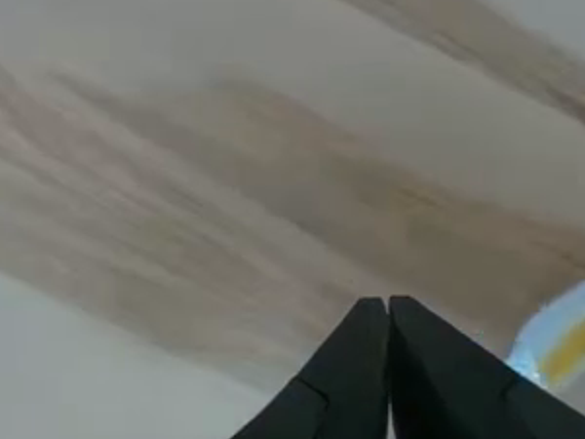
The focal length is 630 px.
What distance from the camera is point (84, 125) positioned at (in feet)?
0.473

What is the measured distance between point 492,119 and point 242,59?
0.181ft

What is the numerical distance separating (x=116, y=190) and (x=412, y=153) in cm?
6.7

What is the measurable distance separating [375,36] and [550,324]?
0.238 feet

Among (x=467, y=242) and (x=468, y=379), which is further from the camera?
(x=467, y=242)

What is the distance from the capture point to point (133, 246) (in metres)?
0.146

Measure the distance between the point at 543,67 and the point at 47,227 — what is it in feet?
0.378

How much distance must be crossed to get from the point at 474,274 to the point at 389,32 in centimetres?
5.5

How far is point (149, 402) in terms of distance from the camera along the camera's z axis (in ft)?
0.490

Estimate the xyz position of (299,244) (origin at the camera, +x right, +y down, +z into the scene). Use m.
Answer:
(0.002, 0.005, 0.140)

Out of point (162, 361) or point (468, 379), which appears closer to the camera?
point (468, 379)

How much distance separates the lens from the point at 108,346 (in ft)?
0.490

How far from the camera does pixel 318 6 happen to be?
0.134 m

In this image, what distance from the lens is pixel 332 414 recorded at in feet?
0.214

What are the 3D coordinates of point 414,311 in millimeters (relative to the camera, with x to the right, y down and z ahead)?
(19, 14, 98)

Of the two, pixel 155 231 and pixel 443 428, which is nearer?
pixel 443 428

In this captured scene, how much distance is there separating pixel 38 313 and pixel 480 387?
0.372 ft

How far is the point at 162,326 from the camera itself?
147 millimetres

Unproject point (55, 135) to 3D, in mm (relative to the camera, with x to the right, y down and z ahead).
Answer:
(-53, -19, 146)

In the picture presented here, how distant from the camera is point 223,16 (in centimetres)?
13.7

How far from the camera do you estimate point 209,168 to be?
0.463 feet
